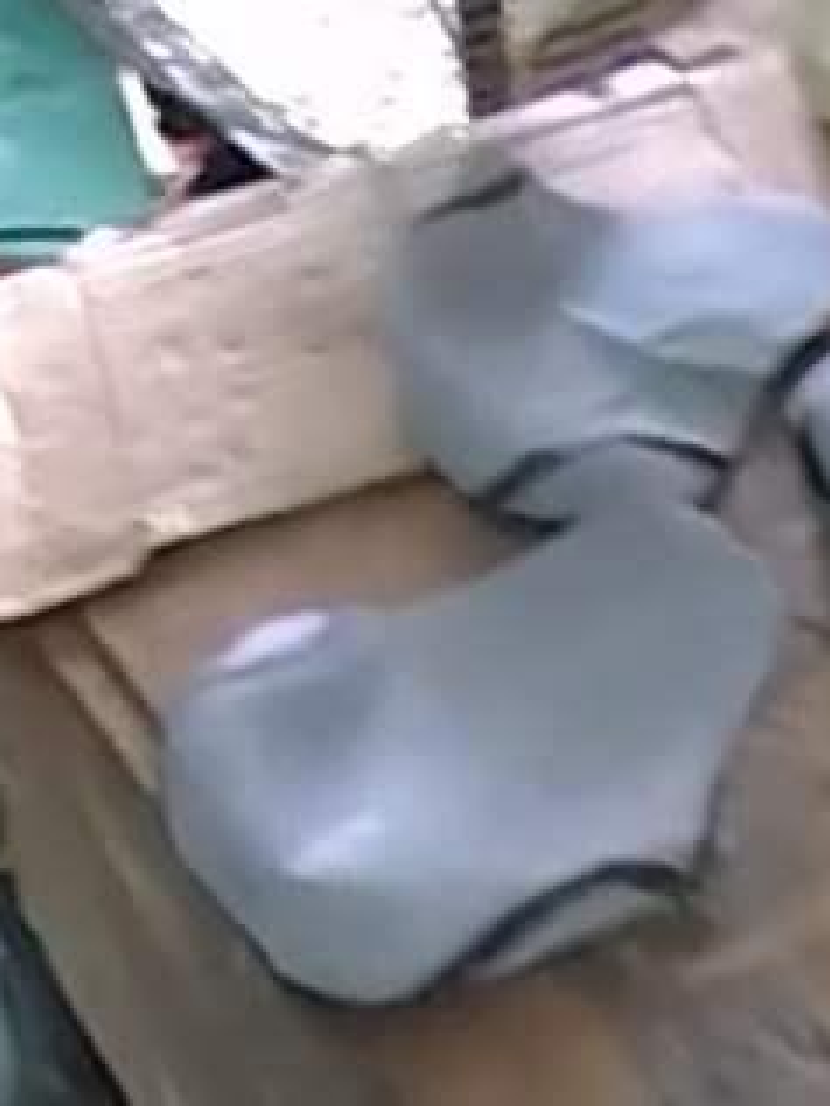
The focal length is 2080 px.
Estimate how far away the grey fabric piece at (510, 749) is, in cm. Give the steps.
Endpoints: (168, 827), (780, 621)
True size ≈ 27.4 cm
Size in pixels = √((780 - 168)² + (827 - 621)²) = 646 px
Depth = focal length × true size / size in pixels = 2080 × 27.4 / 646 = 88.2 cm
